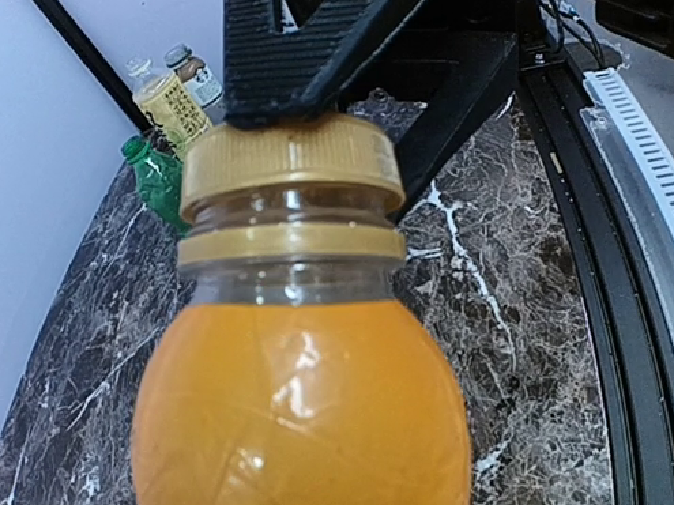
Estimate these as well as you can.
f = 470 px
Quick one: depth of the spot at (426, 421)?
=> I'd estimate 6.2cm.
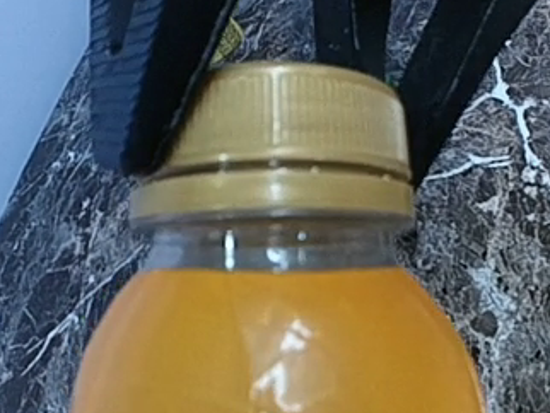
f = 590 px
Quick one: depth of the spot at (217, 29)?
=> I'd estimate 6.4cm.
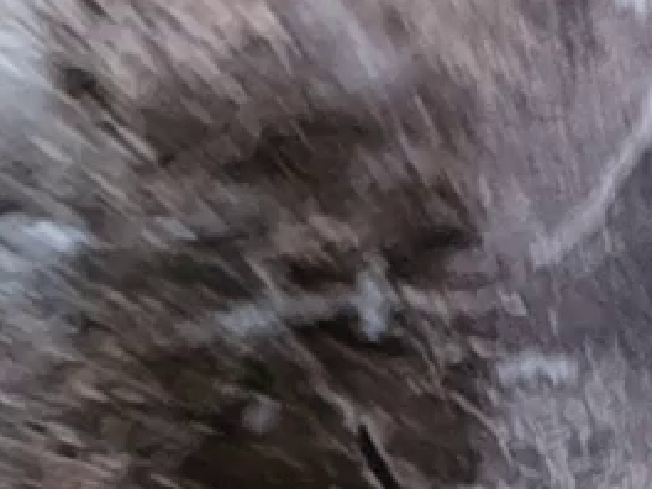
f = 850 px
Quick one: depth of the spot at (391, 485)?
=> I'd estimate 13.5cm.
